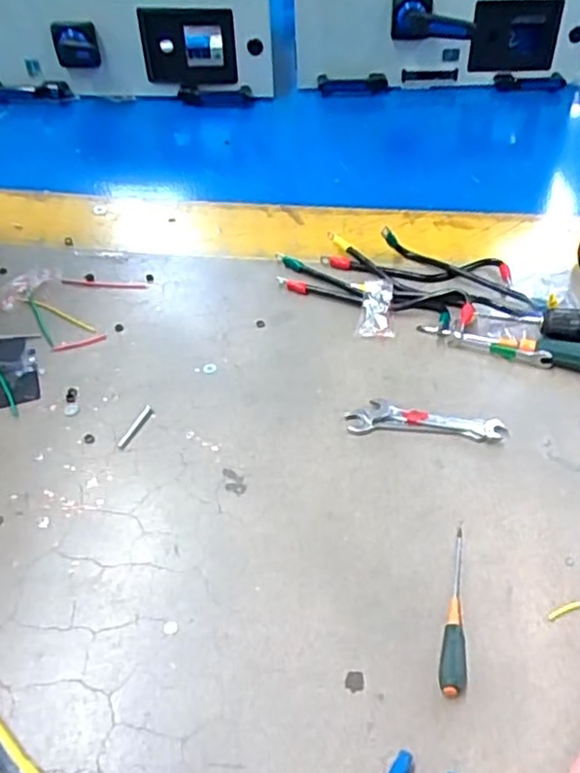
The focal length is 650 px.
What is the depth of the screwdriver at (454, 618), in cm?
54.7
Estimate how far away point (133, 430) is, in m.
0.684
